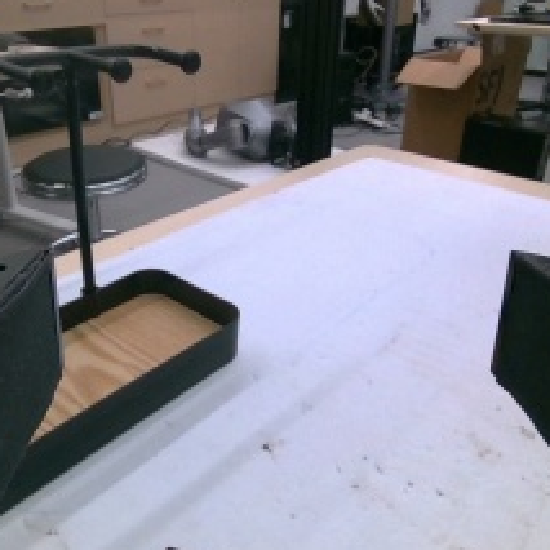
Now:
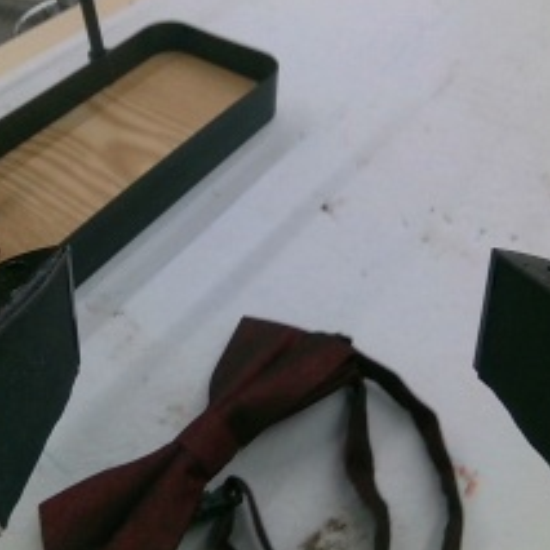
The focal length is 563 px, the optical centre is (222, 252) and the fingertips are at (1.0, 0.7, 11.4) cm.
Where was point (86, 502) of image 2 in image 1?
out of view
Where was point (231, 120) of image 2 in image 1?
[193, 357]
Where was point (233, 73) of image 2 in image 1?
[203, 317]
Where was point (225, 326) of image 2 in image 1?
out of view
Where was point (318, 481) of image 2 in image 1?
out of view
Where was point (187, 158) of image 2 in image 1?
[147, 388]
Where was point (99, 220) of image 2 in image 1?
[54, 437]
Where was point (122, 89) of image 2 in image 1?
[105, 321]
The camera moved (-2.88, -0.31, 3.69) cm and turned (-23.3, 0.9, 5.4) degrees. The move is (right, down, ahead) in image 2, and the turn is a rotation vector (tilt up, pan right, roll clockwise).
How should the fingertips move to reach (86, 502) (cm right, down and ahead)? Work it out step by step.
Same point in image 1: out of view, so can't triangulate
Depth ≈ 18.2 cm
Right of the camera = (x − centre x) × depth ÷ focal length = (86 − 222) × 18.2 ÷ 563 = -4.4 cm
Down from the camera = (y − centre y) × depth ÷ focal length = (502 − 252) × 18.2 ÷ 563 = 8.1 cm
From the fingertips = (right, down, depth) − fingertips = (-4.4, 8.1, 18.2) − (1.0, 0.7, 11.4) = (-5.4, 7.4, 6.8) cm
Would closing now pinch that exact spot? no
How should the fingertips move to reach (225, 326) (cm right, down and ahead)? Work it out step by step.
Same point in image 1: out of view, so can't triangulate
Depth ≈ 24.2 cm
Right of the camera = (x − centre x) × depth ÷ focal length = (225 − 222) × 24.2 ÷ 563 = 0.1 cm
Down from the camera = (y − centre y) × depth ÷ focal length = (326 − 252) × 24.2 ÷ 563 = 3.2 cm
From the fingertips = (right, down, depth) − fingertips = (0.1, 3.2, 24.2) − (1.0, 0.7, 11.4) = (-0.9, 2.5, 12.8) cm
Would closing now pinch that exact spot? no
